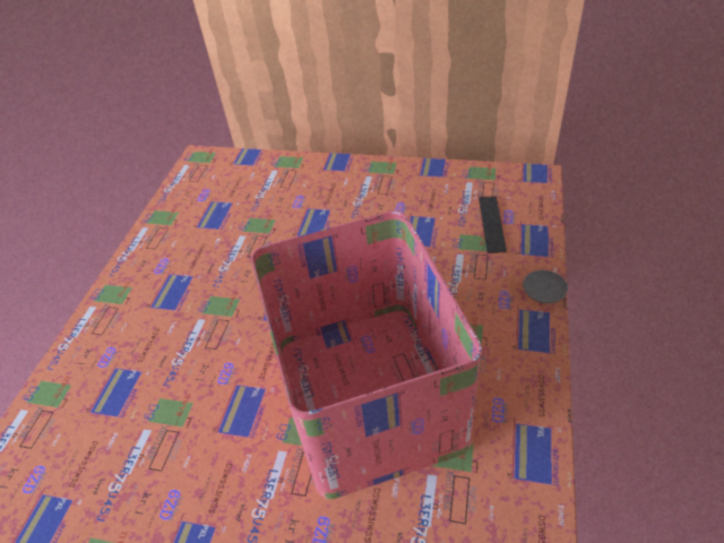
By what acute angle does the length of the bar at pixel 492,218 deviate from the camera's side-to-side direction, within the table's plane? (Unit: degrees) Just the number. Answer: 88
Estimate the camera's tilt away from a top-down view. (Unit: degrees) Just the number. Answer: 44
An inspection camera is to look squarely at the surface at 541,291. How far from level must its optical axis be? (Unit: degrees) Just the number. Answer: 90
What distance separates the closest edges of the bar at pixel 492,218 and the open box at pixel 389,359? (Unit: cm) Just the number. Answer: 16.8
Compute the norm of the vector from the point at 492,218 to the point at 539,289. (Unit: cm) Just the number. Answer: 15.8
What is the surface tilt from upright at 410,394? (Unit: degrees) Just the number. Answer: 0
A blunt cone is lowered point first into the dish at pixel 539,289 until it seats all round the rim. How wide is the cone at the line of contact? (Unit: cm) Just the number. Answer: 5.8
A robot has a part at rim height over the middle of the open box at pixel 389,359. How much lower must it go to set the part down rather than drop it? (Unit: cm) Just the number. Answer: 18.4
